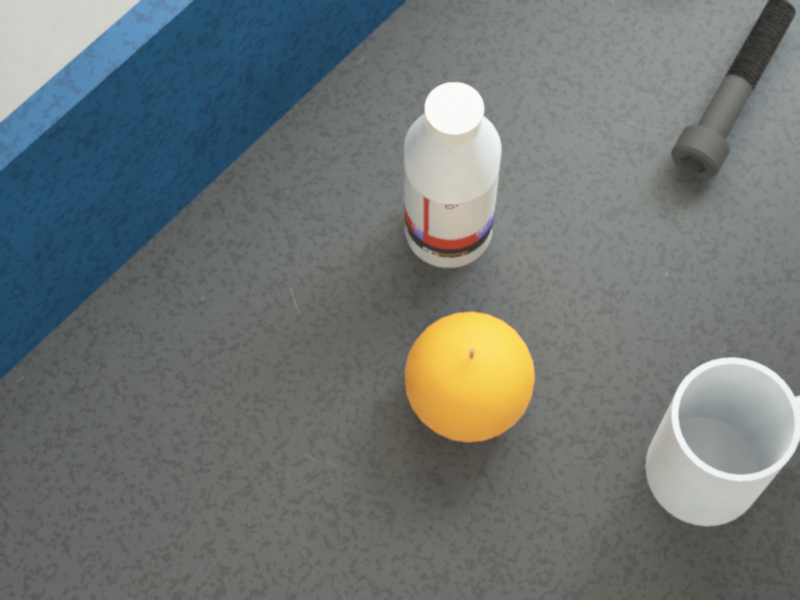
**Question:** The spot at pixel x=565, y=130 further away than the spot at pixel x=775, y=429?
**Answer:** yes

**Question:** Looking at this photo, what's the depth of the bottle @ x=451, y=178 in millimetres?
**Answer:** about 804 mm

**Question:** How far is the bolt @ x=732, y=95 from where the picture was taken in millimetres?
**Answer:** about 918 mm

